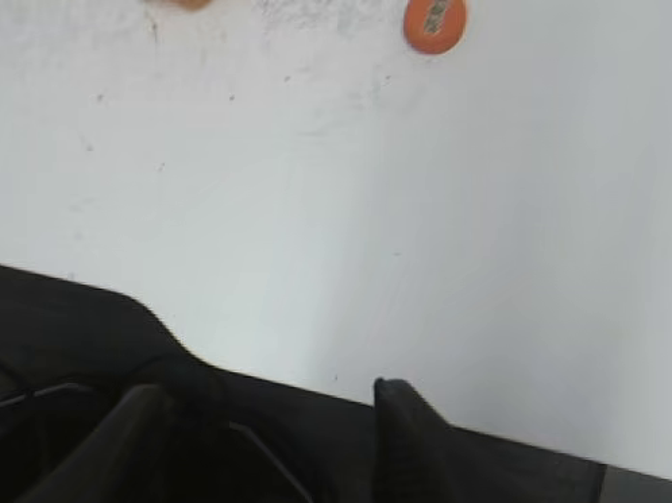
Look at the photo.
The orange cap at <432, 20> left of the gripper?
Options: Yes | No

No

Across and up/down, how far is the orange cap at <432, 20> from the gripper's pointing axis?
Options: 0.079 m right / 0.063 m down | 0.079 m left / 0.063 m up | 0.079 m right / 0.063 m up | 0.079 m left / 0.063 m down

0.079 m right / 0.063 m up

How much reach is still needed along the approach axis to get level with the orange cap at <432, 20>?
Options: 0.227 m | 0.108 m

0.227 m

